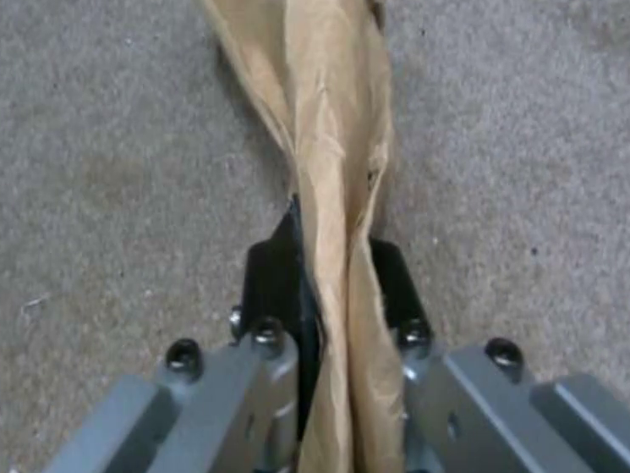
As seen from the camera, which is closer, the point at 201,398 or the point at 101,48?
the point at 201,398

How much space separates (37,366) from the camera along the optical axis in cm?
13.0

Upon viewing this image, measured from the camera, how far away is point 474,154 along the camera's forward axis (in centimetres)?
16.3

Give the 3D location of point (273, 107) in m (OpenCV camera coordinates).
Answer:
(-0.014, -0.032, 0.135)

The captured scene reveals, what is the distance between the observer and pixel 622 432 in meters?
0.069

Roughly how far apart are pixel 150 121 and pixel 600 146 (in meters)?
0.182

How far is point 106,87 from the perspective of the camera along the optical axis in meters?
0.177

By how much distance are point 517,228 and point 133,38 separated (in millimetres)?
176

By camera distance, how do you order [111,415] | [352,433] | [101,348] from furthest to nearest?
[101,348], [352,433], [111,415]

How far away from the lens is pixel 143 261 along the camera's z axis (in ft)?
0.482

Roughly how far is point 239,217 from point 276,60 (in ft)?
0.150

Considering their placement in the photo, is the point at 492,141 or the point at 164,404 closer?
the point at 164,404

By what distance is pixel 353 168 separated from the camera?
0.111m

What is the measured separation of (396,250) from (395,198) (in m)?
0.042

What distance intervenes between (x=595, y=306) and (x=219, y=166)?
13.9 cm

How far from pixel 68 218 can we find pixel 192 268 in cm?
5.2

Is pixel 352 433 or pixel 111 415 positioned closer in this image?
pixel 111 415

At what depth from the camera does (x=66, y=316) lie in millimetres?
137

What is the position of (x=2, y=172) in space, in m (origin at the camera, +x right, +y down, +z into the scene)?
(-0.127, -0.020, 0.158)

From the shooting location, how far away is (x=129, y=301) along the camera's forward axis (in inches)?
5.54

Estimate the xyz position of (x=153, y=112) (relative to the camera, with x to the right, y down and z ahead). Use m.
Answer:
(-0.069, -0.040, 0.173)

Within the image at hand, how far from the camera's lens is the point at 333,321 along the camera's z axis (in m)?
0.097

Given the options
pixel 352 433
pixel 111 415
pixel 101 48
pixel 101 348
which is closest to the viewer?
pixel 111 415
